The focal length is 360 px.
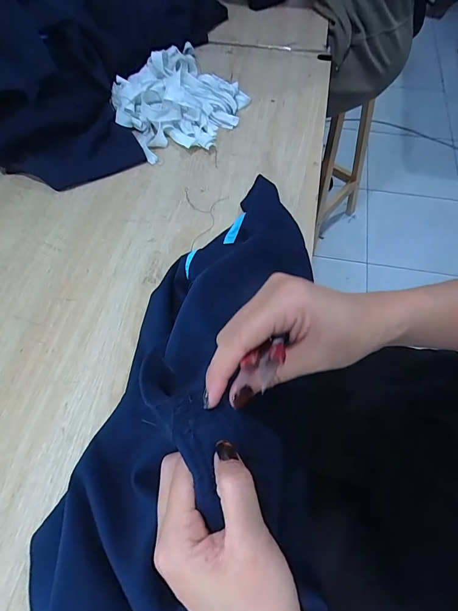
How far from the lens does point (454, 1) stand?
6.575 ft

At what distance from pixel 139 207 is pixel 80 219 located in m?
0.08

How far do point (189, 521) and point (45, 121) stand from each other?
1.734ft

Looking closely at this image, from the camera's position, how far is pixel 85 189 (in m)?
0.52

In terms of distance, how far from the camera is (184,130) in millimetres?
556

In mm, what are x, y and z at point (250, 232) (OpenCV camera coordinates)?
(24, -84, 416)

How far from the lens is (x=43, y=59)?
47.7 cm

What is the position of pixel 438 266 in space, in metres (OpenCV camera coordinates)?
(0.787, -0.145, 1.358)

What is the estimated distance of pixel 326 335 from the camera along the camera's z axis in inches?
8.86

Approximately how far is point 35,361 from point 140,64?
1.594 feet

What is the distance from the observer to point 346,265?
54.86 inches

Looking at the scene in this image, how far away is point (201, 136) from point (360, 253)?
1022mm

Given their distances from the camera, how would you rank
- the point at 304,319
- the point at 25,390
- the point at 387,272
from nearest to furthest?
the point at 304,319, the point at 25,390, the point at 387,272

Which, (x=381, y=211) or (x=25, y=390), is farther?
(x=381, y=211)

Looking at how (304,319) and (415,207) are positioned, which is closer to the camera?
(304,319)

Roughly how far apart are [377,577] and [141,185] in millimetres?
529

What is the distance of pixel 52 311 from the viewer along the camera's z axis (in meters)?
0.43

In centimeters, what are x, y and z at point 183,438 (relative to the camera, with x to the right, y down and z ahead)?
(-2.7, 8.0, 21.8)

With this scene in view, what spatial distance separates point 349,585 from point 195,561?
242mm

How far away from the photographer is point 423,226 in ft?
4.84

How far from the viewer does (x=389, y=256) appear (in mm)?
1395

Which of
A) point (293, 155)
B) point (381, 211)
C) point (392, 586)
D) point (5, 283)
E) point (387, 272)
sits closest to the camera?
point (392, 586)

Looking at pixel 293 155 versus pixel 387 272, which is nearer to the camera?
pixel 293 155
